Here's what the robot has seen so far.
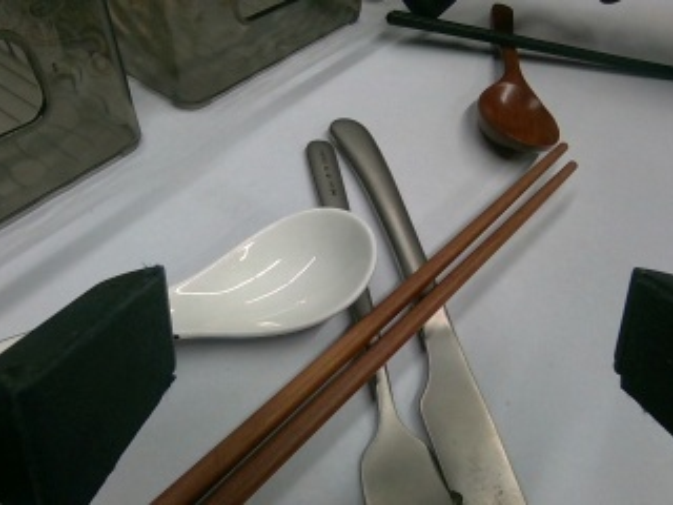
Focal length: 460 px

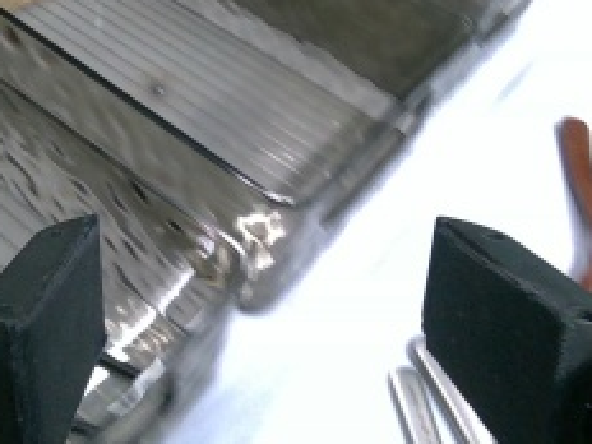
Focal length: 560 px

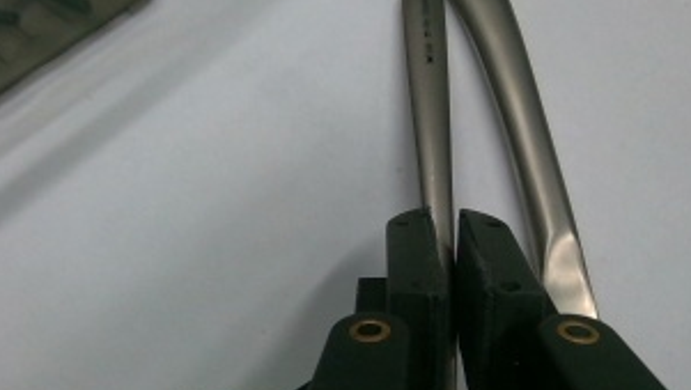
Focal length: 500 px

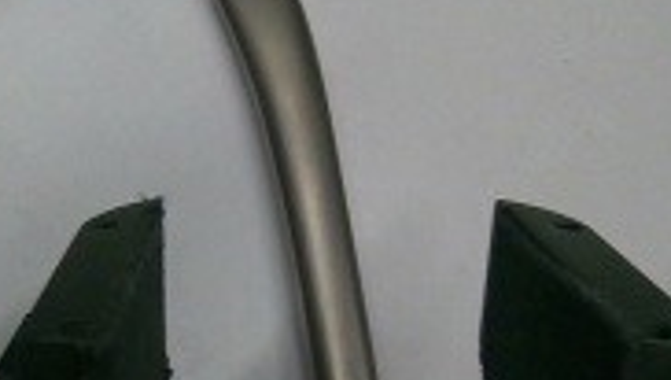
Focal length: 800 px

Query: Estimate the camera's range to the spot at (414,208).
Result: Approx. 15.9 cm.
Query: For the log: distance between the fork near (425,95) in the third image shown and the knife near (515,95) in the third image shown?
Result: Approx. 2.6 cm.
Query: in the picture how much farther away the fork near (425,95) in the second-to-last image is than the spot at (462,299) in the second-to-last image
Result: Approx. 4.5 cm.
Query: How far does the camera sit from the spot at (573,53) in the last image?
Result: Approx. 19.6 cm.
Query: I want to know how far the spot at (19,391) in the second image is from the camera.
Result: Approx. 6.5 cm.
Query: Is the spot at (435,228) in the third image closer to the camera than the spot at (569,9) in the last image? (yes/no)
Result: Yes.
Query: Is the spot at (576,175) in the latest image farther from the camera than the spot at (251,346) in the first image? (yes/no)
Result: Yes.
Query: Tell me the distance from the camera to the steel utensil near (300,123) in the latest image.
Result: Approx. 15.9 cm.
